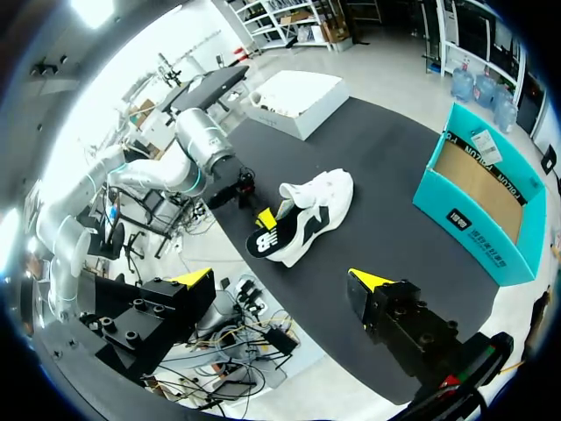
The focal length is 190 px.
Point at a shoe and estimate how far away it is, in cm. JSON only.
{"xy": [314, 208], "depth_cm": 39.8}
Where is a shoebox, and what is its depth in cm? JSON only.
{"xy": [293, 103], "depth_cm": 57.8}
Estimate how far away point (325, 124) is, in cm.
60.7
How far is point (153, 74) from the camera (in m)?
0.929
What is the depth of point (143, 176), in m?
0.402
